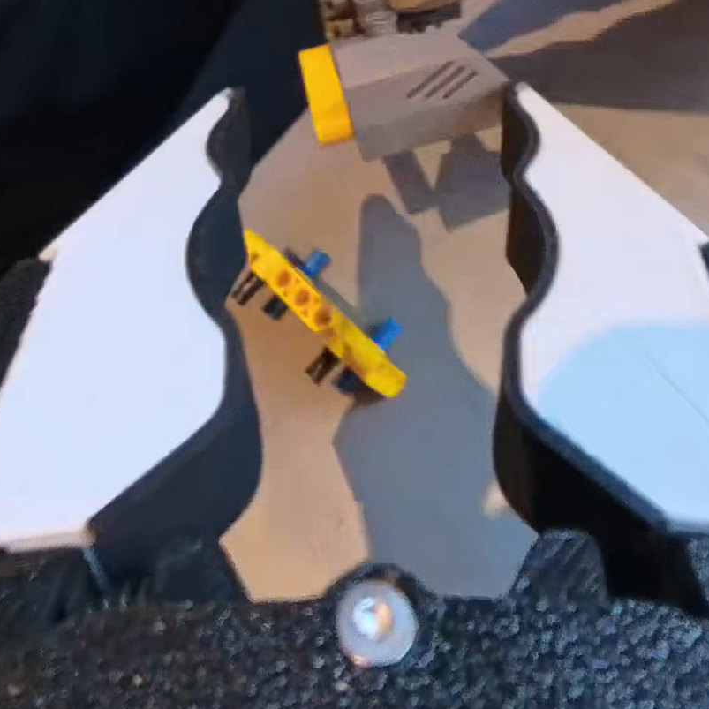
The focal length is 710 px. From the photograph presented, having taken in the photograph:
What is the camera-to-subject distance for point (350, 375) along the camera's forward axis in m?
0.200

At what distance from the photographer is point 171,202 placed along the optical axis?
100 mm

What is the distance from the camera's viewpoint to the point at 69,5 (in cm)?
29.3

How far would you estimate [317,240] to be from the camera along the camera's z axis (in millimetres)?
218

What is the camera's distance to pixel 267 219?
0.740 ft

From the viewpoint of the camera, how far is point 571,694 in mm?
55

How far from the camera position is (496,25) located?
0.213 metres

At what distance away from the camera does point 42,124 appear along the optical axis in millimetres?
314
